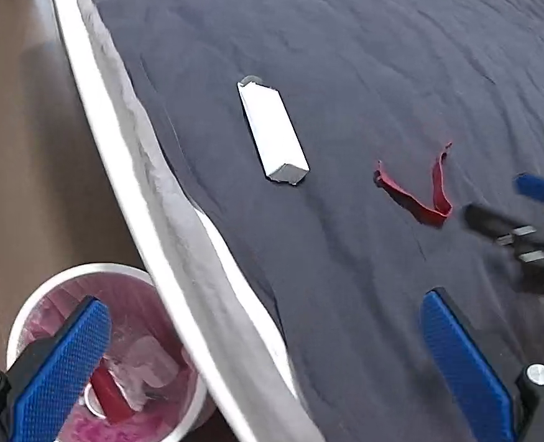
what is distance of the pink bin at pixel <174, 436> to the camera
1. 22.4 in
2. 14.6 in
2.
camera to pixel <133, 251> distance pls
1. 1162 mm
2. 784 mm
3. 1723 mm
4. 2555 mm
2.
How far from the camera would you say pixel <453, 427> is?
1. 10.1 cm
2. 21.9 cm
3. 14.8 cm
2.
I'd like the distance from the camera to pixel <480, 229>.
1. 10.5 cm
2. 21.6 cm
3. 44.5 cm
2.
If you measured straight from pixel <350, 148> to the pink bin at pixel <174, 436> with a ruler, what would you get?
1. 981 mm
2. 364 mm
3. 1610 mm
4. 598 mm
2.
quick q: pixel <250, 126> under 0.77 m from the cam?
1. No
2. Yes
2.
